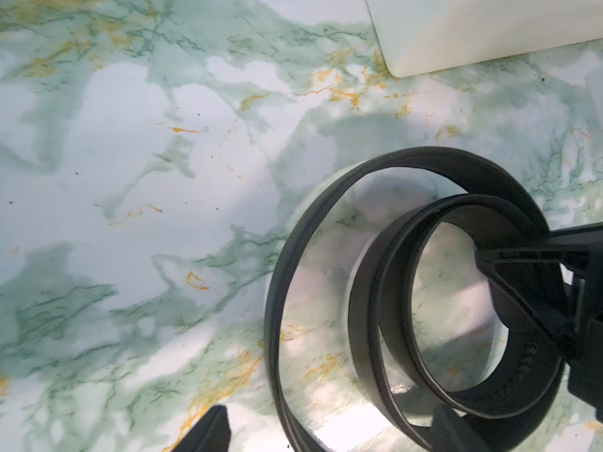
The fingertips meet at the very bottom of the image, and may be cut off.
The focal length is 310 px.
Q: Sideways and up-down adjustment to point the claw at the cream storage roll @ [488, 30]?
[A] left: 97 millimeters, up: 113 millimeters [B] right: 97 millimeters, down: 113 millimeters [C] left: 97 millimeters, down: 113 millimeters [D] right: 97 millimeters, up: 113 millimeters
A: D
Q: Robot, how far forward along the gripper's axis is the cream storage roll @ [488, 30] from your fingertips?
[A] 155 millimeters [B] 19 millimeters [C] 38 millimeters [D] 76 millimeters
A: A
